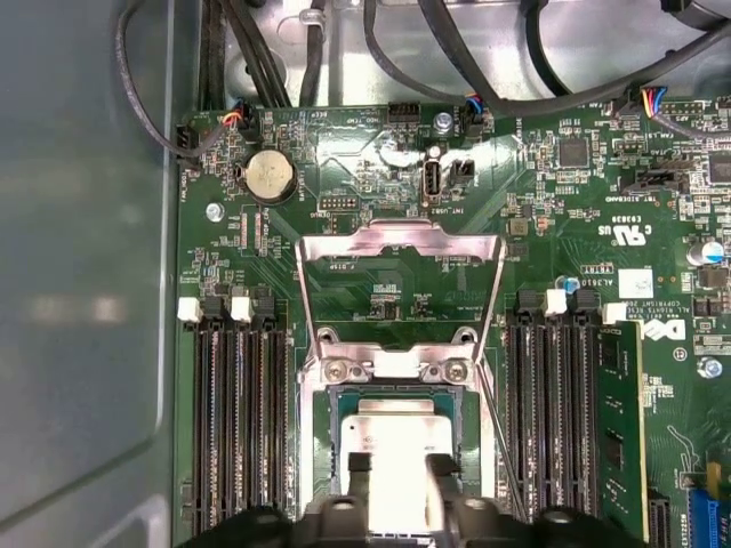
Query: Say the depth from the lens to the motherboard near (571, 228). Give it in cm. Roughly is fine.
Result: 18 cm
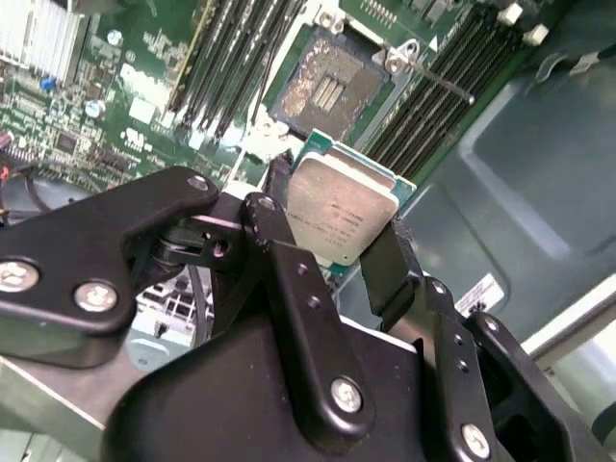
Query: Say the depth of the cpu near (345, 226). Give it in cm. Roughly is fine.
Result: 15 cm
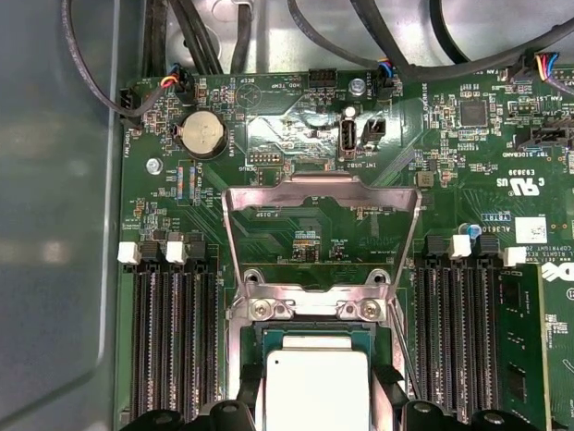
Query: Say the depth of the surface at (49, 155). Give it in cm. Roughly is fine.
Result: 13 cm
